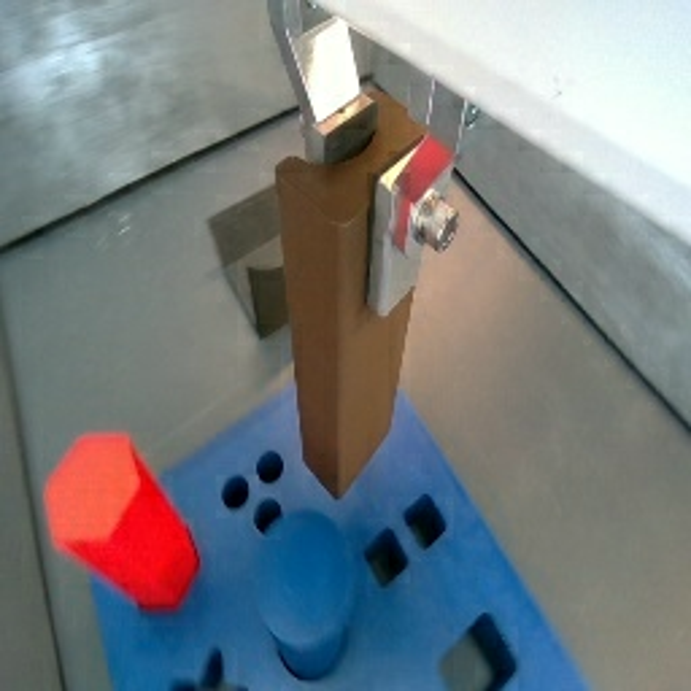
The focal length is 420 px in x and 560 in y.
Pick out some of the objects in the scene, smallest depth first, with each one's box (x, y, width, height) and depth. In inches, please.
blue cylinder: [256, 510, 100, 170]; 6.6 in
red hexagonal prism: [43, 432, 157, 178]; 7.0 in
blue board with holes: [92, 389, 496, 302]; 10.2 in

